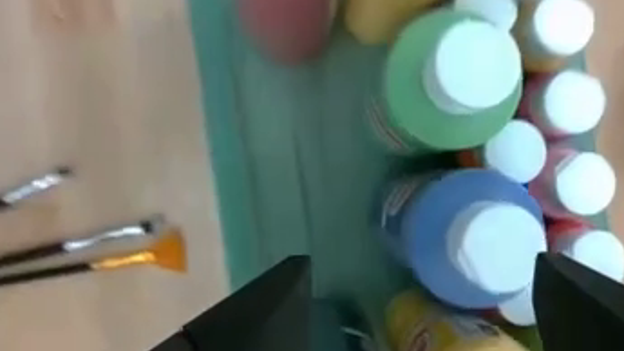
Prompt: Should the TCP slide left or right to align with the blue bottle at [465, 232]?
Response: right

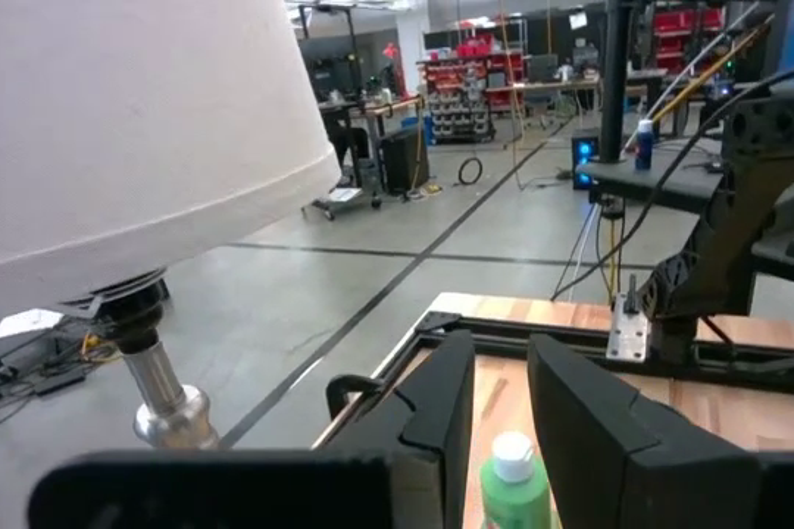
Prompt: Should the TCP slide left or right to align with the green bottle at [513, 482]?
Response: right

